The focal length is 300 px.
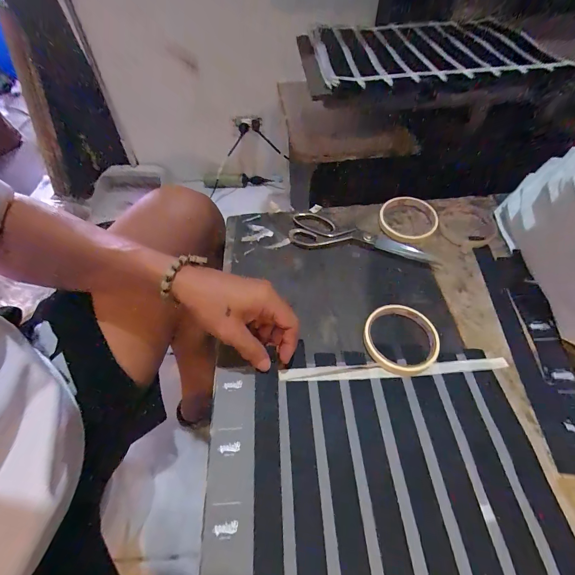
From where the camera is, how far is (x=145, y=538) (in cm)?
56.3

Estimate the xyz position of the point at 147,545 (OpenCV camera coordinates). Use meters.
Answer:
(-0.263, 0.484, 0.557)

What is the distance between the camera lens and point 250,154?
3.515 feet

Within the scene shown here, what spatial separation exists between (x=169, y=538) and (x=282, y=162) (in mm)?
1043

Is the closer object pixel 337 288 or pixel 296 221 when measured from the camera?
pixel 337 288

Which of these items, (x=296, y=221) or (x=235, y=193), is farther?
(x=235, y=193)

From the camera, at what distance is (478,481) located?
0.285 meters

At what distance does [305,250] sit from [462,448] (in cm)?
30.7

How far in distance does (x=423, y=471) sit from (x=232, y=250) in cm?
36.3

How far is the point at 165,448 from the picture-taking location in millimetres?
633

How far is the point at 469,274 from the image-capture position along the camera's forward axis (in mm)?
427

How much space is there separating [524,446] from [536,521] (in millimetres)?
62

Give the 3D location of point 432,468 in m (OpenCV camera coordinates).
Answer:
(0.144, 0.180, 0.296)

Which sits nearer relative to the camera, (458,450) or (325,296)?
(458,450)

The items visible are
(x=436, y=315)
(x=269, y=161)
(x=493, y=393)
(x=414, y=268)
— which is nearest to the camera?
(x=493, y=393)

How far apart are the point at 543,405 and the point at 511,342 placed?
0.076 m

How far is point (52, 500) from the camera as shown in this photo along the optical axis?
0.778ft

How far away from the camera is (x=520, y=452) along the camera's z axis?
0.296m

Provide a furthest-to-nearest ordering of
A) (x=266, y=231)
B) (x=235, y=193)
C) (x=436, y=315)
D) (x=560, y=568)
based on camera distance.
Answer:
1. (x=235, y=193)
2. (x=266, y=231)
3. (x=436, y=315)
4. (x=560, y=568)

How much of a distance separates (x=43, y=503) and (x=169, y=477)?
0.443m

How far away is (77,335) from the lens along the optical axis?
1.303ft

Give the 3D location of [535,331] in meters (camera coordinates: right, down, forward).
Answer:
(0.312, 0.056, 0.375)

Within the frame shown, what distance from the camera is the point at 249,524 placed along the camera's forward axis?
0.260m
